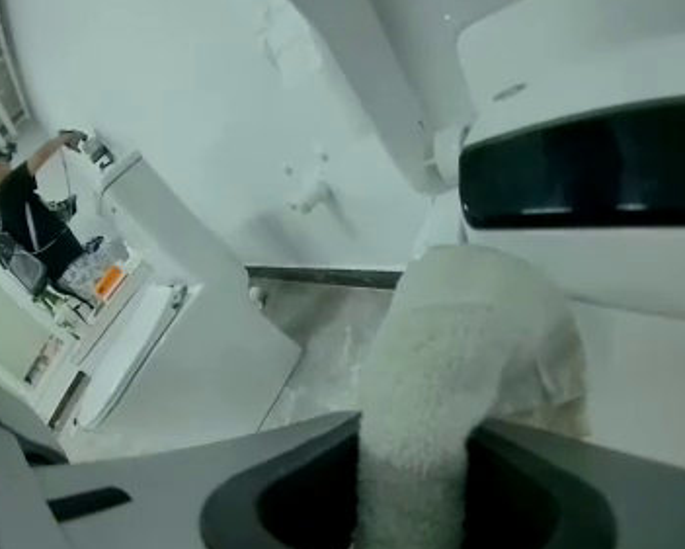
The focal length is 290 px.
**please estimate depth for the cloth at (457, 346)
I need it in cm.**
6.2

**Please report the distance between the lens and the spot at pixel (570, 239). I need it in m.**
0.090

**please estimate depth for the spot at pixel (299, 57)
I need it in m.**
0.400

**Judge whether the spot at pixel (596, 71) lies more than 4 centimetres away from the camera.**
Yep.

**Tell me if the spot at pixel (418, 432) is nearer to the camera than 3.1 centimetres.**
Nope.

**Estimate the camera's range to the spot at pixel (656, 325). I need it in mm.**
69

